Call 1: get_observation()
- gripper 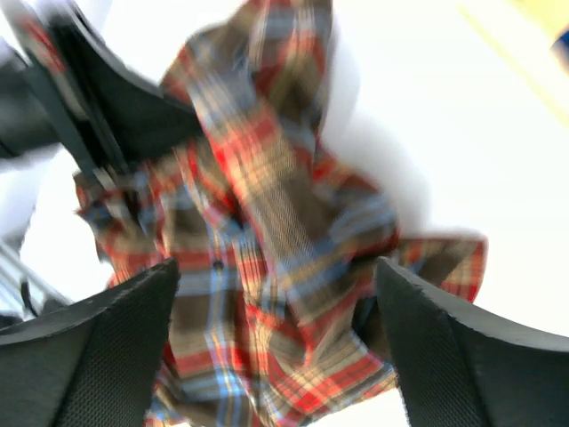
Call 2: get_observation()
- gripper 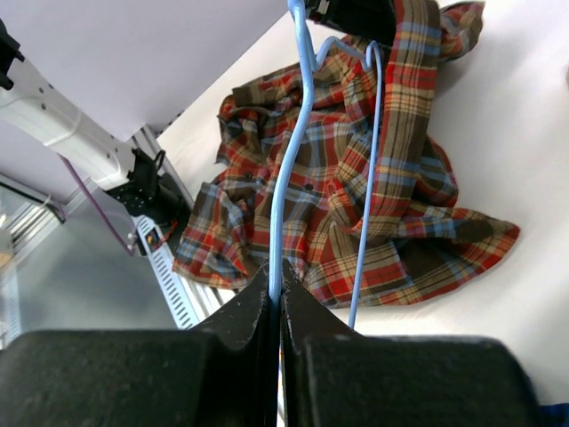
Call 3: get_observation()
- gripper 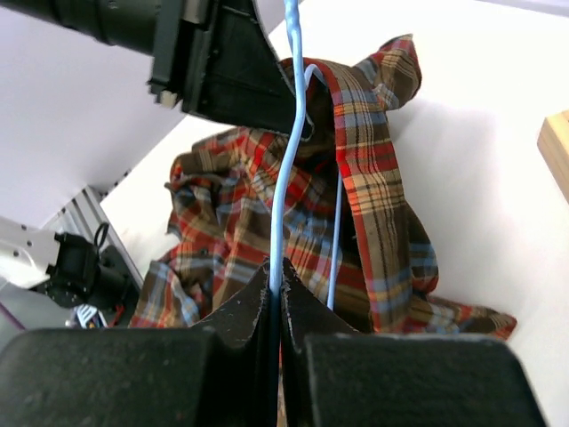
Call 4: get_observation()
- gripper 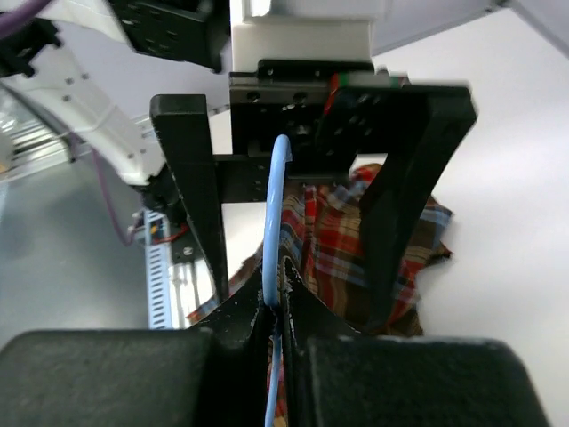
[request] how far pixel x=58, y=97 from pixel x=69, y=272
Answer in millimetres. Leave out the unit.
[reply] 368
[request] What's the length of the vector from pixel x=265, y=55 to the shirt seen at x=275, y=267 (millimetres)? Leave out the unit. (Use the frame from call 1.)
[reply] 237
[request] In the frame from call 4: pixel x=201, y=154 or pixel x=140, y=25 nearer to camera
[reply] pixel x=201, y=154
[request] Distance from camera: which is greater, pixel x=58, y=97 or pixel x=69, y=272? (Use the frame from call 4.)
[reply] pixel x=69, y=272
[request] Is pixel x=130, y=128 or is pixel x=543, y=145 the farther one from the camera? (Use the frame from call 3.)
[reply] pixel x=130, y=128
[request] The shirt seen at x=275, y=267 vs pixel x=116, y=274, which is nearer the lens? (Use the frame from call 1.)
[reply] shirt seen at x=275, y=267
